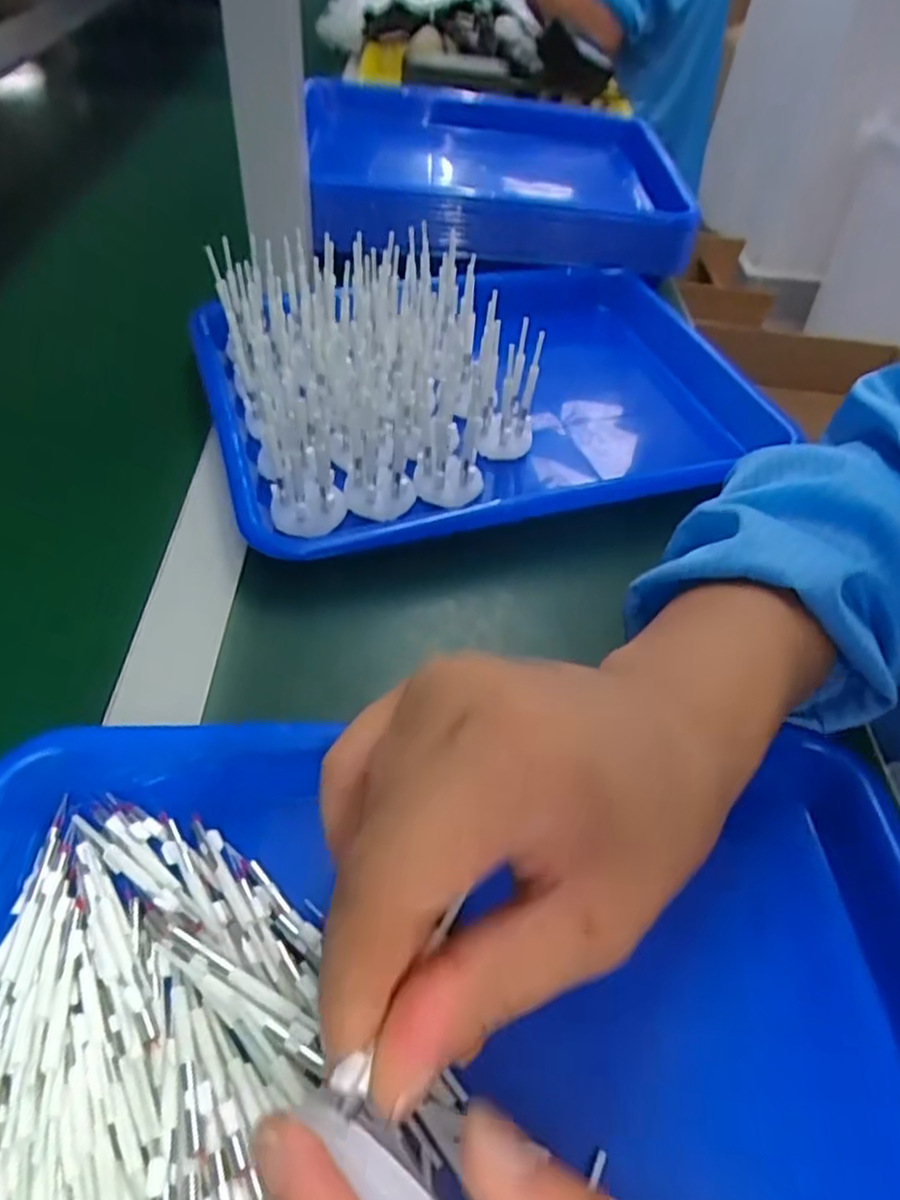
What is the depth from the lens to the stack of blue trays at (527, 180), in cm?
63.1
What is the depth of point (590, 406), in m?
0.391
